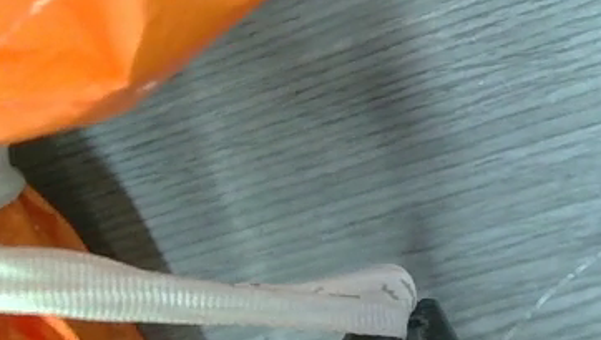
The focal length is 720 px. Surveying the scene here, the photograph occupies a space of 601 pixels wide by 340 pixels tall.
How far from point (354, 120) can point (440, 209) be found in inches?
1.03

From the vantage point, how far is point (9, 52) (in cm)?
9.4

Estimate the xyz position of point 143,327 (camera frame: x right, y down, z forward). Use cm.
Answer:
(-3.6, 3.7, 17.4)

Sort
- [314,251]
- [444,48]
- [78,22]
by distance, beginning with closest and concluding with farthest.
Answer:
[78,22] → [444,48] → [314,251]

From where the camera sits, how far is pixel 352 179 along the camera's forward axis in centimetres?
15.1

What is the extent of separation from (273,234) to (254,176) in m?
0.014

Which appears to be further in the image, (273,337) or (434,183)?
(273,337)

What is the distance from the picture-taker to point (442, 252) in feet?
0.502

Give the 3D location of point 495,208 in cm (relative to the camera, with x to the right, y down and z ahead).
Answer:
(4.1, 0.8, 14.7)

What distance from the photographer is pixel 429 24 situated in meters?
0.138

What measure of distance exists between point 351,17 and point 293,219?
0.045m

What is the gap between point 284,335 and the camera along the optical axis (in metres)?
0.168

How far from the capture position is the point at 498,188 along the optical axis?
146mm

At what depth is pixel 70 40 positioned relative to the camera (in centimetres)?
9.1

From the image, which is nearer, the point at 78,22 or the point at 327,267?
the point at 78,22

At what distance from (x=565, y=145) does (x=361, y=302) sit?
0.052 meters

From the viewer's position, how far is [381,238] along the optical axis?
0.154 metres

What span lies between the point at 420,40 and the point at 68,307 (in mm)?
78

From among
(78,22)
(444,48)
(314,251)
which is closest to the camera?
(78,22)

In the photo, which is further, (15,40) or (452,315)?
(452,315)

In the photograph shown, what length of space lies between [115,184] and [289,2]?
5.5cm

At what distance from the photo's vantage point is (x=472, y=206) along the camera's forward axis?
148 mm

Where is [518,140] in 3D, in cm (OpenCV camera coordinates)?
(4.4, -0.6, 14.1)
